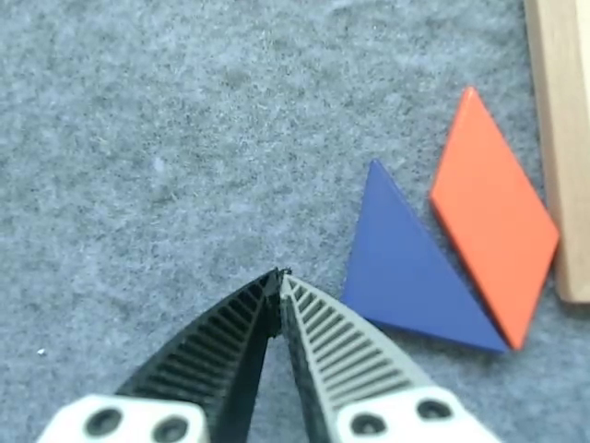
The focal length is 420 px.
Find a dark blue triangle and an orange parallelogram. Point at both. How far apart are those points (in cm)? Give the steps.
Dark blue triangle: at (402, 285), depth ~ 11.7 cm
Orange parallelogram: at (501, 228), depth ~ 11.4 cm
Gap in the image plane ~ 3.1 cm
Depth gap = 11.7 - 11.4 = 0.3 cm
Straight-line distance = sqrt(gap in the image plane**2 + depth gap**2) = sqrt(3.1**2 + 0.3**2) = 3.1 cm
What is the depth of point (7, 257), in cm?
14.7
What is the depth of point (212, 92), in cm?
13.8
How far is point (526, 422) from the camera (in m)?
0.12
